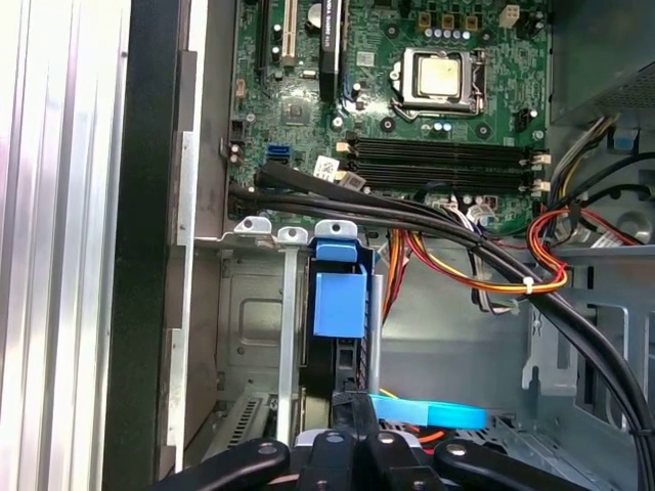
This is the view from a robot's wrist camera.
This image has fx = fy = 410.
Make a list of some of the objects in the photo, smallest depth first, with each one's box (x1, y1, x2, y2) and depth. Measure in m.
1. blue plastic strip: [370, 394, 487, 430], 0.157 m
2. blue plastic strip: [315, 239, 357, 263], 0.163 m
3. blue plastic strip: [314, 266, 367, 339], 0.167 m
4. black cable bundle: [230, 163, 655, 491], 0.239 m
5. red and yellow wire: [401, 210, 638, 295], 0.244 m
6. red and yellow wire: [383, 229, 406, 319], 0.254 m
7. green motherboard: [229, 0, 549, 232], 0.311 m

